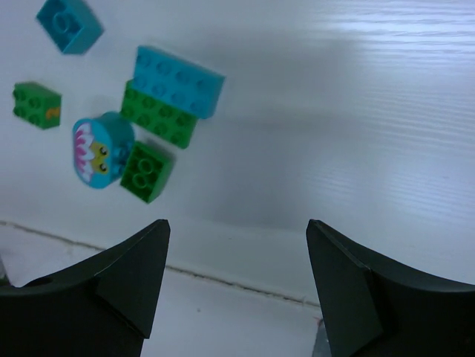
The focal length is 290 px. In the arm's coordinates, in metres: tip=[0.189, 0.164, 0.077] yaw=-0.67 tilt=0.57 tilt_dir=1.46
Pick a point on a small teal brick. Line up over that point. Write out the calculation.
Small teal brick: at (188, 87)
Where the gripper would land: (275, 168)
Offset right in the picture ≈ -0.060 m
Offset up in the picture ≈ 0.061 m
Picture right, in the arm's axes = (cos(yaw), sin(yaw)) = (cos(-0.67), sin(-0.67)) = (0.784, -0.621)
Picture up, in the arm's axes = (-sin(yaw), cos(yaw)) = (0.621, 0.784)
Move = offset right · picture right + offset up · picture up = -0.060 · (0.784, -0.621) + 0.061 · (0.621, 0.784) = (-0.009, 0.085) m
Goal = tip + move = (0.189, 0.164) + (-0.009, 0.085) = (0.180, 0.249) m
Distance to move = √((-0.009)² + 0.085²) = 0.085 m
Lined up before the move (within 0.02 m)? 0.085 ≥ 0.02, so no
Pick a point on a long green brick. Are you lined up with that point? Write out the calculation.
Long green brick: at (162, 119)
Where the gripper would land: (275, 168)
Offset right in the picture ≈ -0.091 m
Offset up in the picture ≈ 0.035 m
Picture right, in the arm's axes = (cos(yaw), sin(yaw)) = (cos(-0.67), sin(-0.67)) = (0.784, -0.621)
Picture up, in the arm's axes = (-sin(yaw), cos(yaw)) = (0.621, 0.784)
Move = offset right · picture right + offset up · picture up = -0.091 · (0.784, -0.621) + 0.035 · (0.621, 0.784) = (-0.050, 0.084) m
Goal = tip + move = (0.189, 0.164) + (-0.050, 0.084) = (0.139, 0.248) m
Distance to move = √((-0.050)² + 0.084²) = 0.098 m
Lined up (within 0.02 m)? 0.098 ≥ 0.02, so no
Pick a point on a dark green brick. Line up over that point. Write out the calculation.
Dark green brick: at (37, 103)
Where the gripper would land: (275, 168)
Offset right in the picture ≈ -0.205 m
Offset up in the picture ≈ 0.046 m
Picture right, in the arm's axes = (cos(yaw), sin(yaw)) = (cos(-0.67), sin(-0.67)) = (0.784, -0.621)
Picture up, in the arm's axes = (-sin(yaw), cos(yaw)) = (0.621, 0.784)
Move = offset right · picture right + offset up · picture up = -0.205 · (0.784, -0.621) + 0.046 · (0.621, 0.784) = (-0.132, 0.163) m
Goal = tip + move = (0.189, 0.164) + (-0.132, 0.163) = (0.057, 0.327) m
Distance to move = √((-0.132)² + 0.163²) = 0.210 m
Lined up before the move (within 0.02 m)? 0.210 ≥ 0.02, so no
